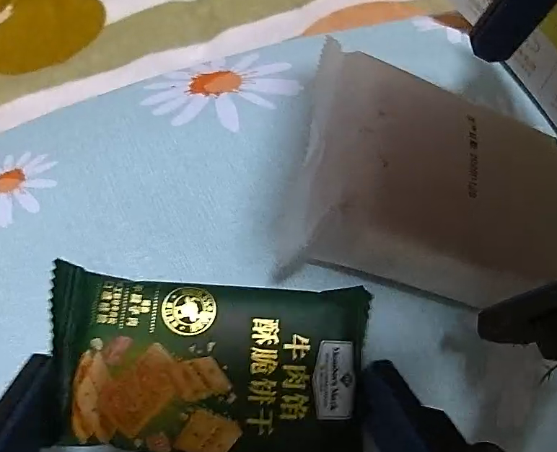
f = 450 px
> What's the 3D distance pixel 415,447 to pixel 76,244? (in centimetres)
11.3
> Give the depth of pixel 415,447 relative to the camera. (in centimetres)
8.2
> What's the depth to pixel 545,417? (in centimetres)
12.7
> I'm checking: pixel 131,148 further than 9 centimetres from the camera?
Yes.
